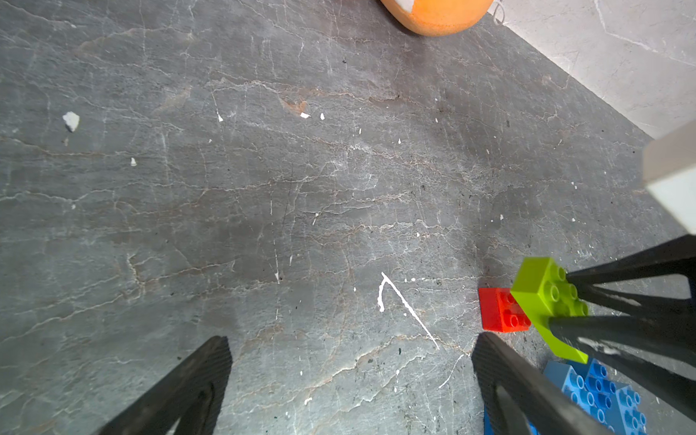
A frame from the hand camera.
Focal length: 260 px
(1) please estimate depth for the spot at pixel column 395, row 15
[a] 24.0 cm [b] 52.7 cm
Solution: a
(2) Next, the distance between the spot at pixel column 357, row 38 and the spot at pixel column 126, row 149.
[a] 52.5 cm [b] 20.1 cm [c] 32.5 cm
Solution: b
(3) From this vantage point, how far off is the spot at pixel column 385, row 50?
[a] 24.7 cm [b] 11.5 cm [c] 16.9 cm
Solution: a
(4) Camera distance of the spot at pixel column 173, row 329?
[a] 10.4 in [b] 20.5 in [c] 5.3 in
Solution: c
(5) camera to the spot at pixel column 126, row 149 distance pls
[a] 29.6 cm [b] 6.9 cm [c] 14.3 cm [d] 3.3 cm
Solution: c
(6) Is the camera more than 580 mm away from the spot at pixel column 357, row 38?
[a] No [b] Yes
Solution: a
